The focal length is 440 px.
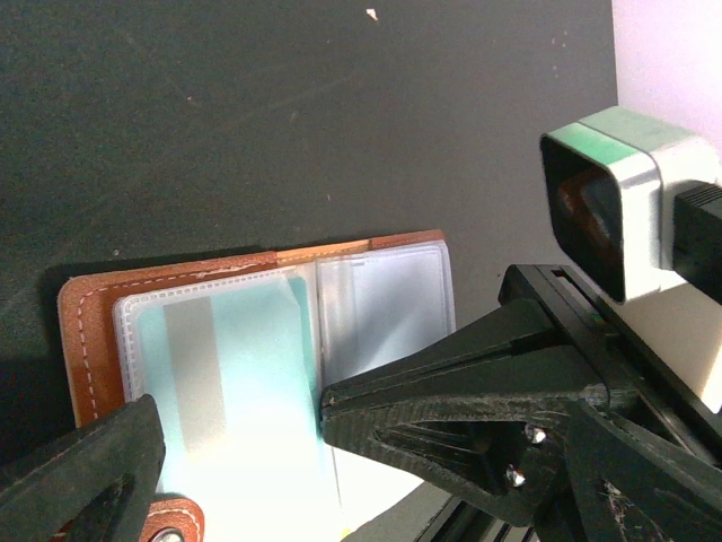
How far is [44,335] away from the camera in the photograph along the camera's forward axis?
0.09 meters

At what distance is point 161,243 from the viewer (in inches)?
4.33

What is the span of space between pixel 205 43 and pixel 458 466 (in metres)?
0.15

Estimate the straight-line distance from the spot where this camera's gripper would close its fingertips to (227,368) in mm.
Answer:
40

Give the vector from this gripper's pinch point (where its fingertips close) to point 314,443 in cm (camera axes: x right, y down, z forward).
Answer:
(-1.6, 1.9, 4.2)

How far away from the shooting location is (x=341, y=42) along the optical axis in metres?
0.16

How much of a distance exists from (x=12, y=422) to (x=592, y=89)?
1.691 feet

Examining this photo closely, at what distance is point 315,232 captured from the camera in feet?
0.49

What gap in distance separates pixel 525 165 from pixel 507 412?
220 mm

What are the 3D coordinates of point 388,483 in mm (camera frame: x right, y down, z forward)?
(10, 80, 169)

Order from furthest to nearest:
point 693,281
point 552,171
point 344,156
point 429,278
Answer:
point 429,278 → point 344,156 → point 552,171 → point 693,281

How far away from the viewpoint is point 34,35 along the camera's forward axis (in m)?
0.09

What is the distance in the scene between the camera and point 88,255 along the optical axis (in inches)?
3.84

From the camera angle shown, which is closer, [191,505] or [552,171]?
[191,505]

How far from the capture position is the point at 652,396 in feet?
0.39

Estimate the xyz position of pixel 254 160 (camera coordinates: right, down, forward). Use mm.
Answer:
(-32, -34, 131)

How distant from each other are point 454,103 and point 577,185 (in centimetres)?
12.4

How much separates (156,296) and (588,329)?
12.5cm

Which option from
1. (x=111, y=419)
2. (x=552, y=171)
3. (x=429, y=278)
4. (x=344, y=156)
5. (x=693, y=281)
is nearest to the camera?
(x=111, y=419)

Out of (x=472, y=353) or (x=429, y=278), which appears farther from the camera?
(x=429, y=278)

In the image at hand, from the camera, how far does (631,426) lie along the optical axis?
0.08 m

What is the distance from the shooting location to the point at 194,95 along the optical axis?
0.12 metres

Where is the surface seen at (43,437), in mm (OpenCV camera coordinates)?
(-66, 34, 91)

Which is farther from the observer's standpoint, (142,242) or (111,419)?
(142,242)

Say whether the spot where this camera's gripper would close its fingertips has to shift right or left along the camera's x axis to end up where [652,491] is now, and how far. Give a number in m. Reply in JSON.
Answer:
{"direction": "right", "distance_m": 0.044}

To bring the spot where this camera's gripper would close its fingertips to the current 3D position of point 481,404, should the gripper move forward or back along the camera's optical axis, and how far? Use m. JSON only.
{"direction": "forward", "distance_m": 0.027}

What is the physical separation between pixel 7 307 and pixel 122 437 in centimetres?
3.6
